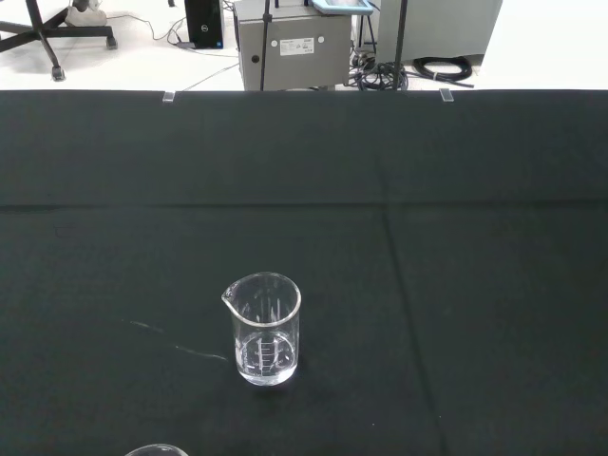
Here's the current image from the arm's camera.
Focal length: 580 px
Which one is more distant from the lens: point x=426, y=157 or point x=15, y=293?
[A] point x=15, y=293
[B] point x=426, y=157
B

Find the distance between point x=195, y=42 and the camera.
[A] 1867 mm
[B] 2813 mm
B

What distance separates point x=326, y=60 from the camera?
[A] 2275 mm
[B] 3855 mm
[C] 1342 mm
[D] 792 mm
A

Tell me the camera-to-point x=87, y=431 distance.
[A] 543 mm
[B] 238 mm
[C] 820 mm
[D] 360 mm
A

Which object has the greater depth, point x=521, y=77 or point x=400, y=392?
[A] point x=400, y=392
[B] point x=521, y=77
B

